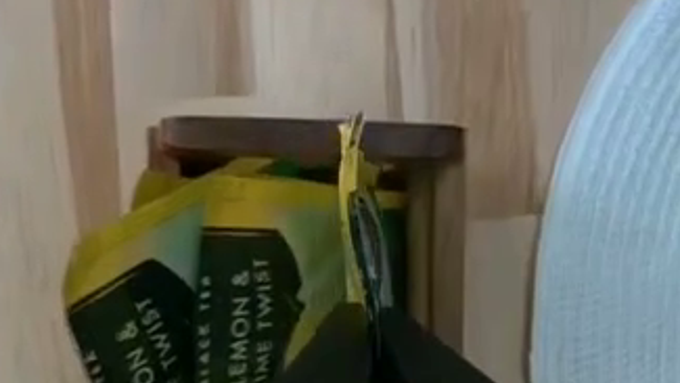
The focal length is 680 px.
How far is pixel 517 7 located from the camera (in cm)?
23.1

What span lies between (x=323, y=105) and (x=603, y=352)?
123mm

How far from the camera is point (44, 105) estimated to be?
207 mm

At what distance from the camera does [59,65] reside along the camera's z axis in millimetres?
208

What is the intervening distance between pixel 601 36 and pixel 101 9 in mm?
164

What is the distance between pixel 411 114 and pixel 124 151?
9.2 centimetres

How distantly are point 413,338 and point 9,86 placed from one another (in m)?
0.17

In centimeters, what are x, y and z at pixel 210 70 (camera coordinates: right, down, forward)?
(-4.1, -3.8, 21.5)

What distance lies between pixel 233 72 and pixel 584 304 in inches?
5.41

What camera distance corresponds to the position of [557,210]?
226 millimetres

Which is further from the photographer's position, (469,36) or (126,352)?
(469,36)

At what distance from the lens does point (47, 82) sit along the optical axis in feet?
0.68

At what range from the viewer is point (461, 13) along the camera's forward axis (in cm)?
22.8

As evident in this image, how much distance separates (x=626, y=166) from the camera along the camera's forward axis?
9.07 inches

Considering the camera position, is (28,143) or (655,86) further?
(655,86)

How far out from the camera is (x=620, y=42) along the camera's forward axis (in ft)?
0.77

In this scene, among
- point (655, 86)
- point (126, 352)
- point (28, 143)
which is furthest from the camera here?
point (655, 86)

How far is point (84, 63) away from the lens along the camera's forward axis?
0.21 m

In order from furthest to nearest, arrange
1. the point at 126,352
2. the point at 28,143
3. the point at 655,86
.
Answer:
the point at 655,86 > the point at 28,143 > the point at 126,352

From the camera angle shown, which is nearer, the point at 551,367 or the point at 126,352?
the point at 126,352

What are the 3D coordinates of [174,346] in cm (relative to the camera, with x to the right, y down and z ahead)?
(-3.7, 3.5, 14.9)

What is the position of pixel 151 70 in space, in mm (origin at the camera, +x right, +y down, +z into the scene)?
(-59, -38, 212)

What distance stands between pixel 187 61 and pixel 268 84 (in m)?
0.03
